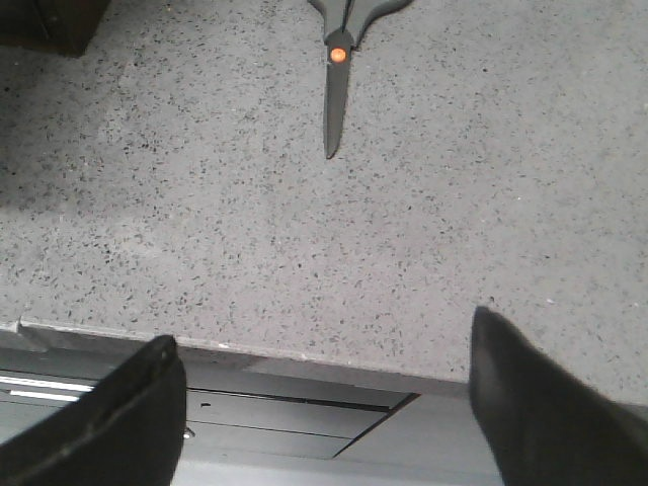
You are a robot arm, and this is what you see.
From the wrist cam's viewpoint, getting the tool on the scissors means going up.
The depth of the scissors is 13.8 inches.
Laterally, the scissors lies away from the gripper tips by 0.5 inches right.
